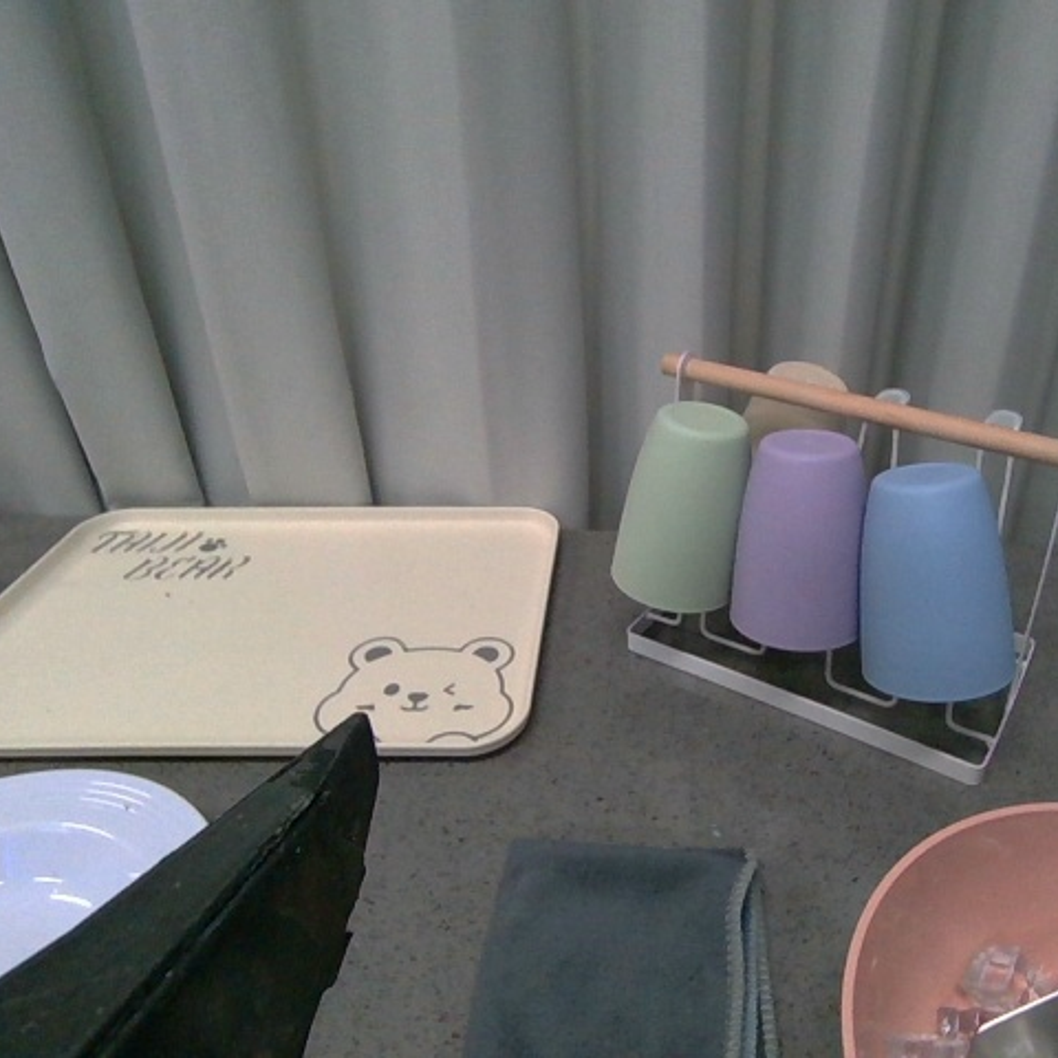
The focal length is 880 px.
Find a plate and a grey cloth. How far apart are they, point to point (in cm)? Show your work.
Plate: pixel (29, 871), depth: about 41.3 cm
Grey cloth: pixel (613, 951), depth: about 37.6 cm
Gap across the image: about 28.0 cm
Depth gap = 41.3 - 37.6 = 3.7 cm
Distance = sqrt(gap across the image^2 + depth gap^2) = sqrt(28.0^2 + 3.7^2) = 28.2 cm
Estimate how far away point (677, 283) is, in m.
0.625
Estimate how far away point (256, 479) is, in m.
0.695
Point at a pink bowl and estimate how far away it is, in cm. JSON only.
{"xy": [999, 937], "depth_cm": 34.0}
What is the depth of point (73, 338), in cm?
62.6
